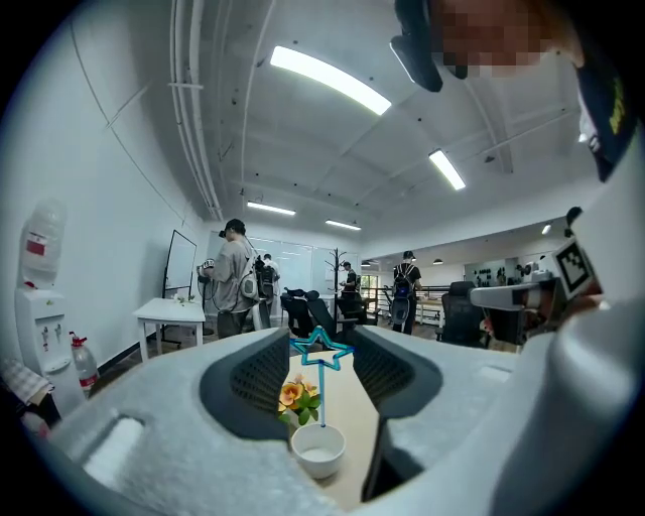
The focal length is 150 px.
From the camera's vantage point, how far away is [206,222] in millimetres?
3723

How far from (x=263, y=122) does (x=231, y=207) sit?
111.82 inches

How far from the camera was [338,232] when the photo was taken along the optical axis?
5.926 metres

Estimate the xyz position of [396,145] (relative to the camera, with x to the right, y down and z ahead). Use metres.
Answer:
(1.469, -2.204, 2.471)

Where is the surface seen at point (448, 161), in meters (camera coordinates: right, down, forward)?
(1.863, -1.395, 1.649)

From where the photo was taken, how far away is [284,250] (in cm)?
484.4

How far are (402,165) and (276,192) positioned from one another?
3.307 metres

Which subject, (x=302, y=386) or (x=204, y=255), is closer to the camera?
(x=302, y=386)

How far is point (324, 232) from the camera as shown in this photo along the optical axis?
18.452 feet

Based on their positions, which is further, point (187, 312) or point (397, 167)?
point (397, 167)

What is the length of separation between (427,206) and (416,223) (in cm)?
64.8

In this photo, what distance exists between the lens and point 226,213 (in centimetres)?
405.4

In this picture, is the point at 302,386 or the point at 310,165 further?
the point at 310,165

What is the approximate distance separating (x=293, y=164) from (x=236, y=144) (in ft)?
4.443

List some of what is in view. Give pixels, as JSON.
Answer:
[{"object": "star", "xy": [323, 350]}, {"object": "cup", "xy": [317, 450]}]

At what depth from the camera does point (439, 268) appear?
445.9 cm

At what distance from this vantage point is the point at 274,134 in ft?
7.845

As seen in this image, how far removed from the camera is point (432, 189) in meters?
3.614
